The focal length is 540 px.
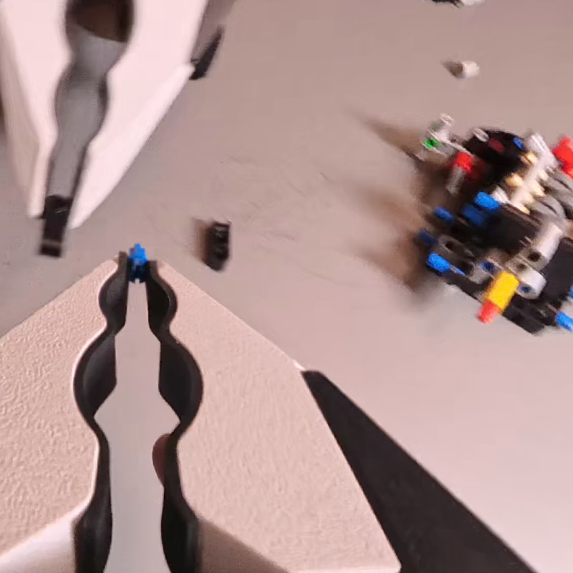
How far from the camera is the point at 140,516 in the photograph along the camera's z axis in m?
0.18

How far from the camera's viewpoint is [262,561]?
0.213ft

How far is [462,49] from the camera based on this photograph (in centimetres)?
36.1

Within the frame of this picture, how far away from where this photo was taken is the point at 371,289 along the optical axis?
0.835ft

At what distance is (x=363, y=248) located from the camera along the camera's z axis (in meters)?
0.27

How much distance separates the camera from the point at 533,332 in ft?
0.86

